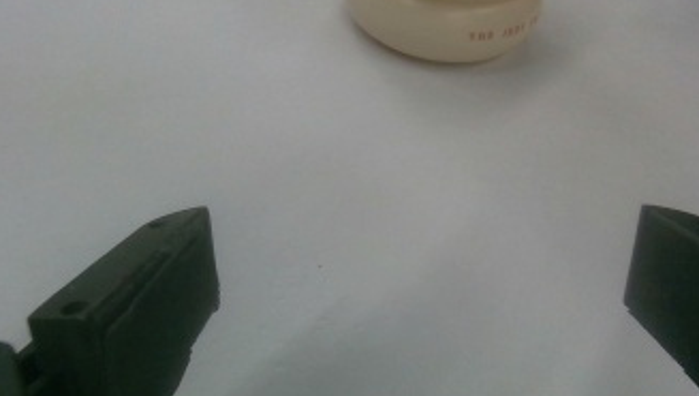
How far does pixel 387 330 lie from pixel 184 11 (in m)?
0.193

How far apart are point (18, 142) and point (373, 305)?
14.6 cm

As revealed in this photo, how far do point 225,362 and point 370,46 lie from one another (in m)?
0.164

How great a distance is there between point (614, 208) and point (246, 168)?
0.143 metres

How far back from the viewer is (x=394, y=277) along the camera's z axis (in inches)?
5.99

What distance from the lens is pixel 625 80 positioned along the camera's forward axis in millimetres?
230

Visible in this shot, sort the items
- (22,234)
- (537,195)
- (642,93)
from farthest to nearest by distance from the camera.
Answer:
1. (642,93)
2. (537,195)
3. (22,234)

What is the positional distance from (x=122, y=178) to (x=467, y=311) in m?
0.129

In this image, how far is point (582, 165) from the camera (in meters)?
0.189

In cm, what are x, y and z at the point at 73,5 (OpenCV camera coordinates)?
(-13.6, -9.5, 23.7)

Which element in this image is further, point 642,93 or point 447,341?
point 642,93

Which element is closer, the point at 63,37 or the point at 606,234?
the point at 606,234

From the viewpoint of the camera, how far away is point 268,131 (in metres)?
0.191

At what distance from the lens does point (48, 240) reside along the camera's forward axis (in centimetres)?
15.5

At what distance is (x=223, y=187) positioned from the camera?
172 mm

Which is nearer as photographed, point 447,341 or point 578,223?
point 447,341

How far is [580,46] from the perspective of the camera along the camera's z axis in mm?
247

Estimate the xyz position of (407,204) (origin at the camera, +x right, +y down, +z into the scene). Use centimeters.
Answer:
(2.2, 0.2, 17.1)

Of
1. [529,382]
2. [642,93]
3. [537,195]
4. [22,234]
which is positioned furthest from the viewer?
[642,93]

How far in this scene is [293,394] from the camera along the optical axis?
0.128m

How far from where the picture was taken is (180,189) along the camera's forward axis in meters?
0.170

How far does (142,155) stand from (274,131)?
50mm

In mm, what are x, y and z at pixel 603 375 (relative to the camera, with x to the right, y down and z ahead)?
(76, 53, 134)
